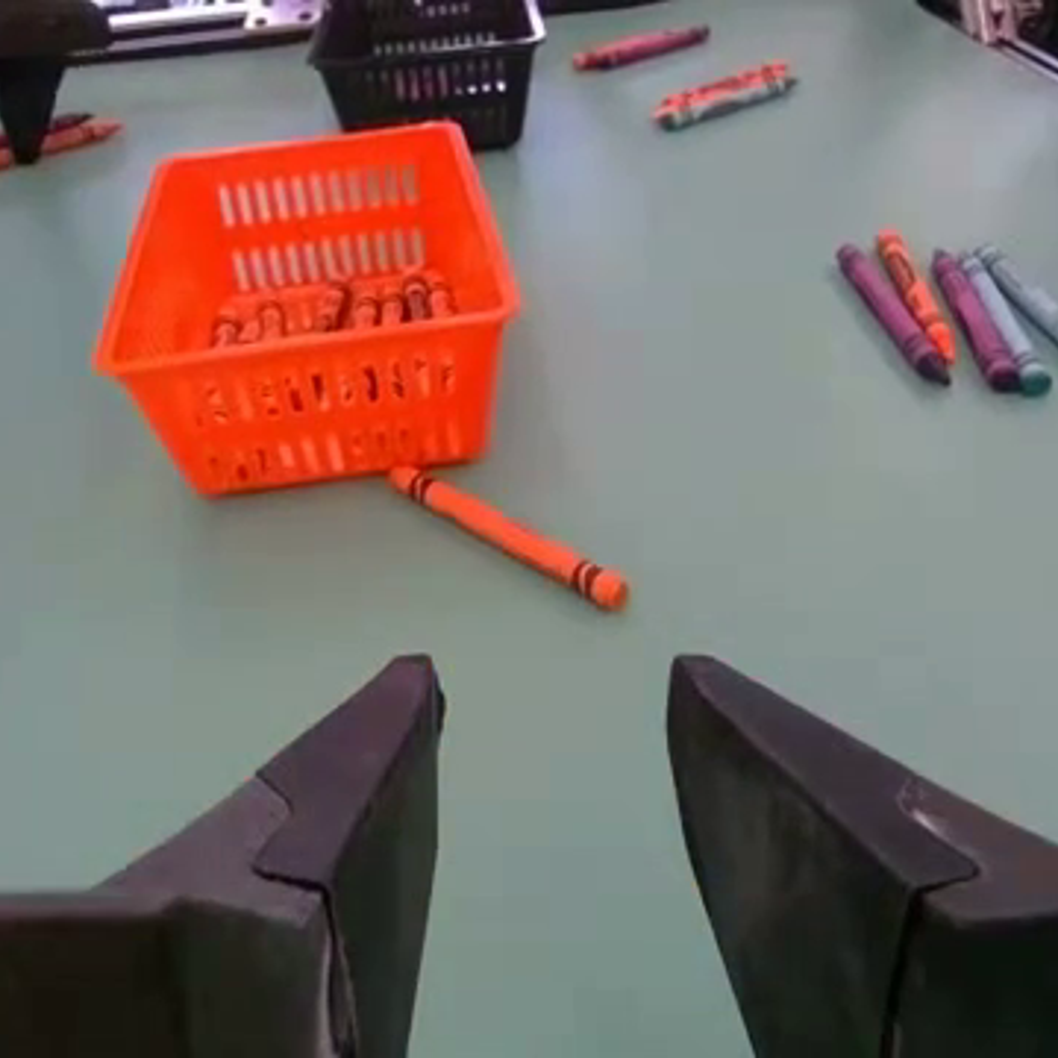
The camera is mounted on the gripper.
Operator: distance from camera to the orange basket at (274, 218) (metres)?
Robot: 0.395 metres
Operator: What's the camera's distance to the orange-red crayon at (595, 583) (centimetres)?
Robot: 29.5 centimetres
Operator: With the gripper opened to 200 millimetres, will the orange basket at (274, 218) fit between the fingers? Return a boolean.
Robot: True
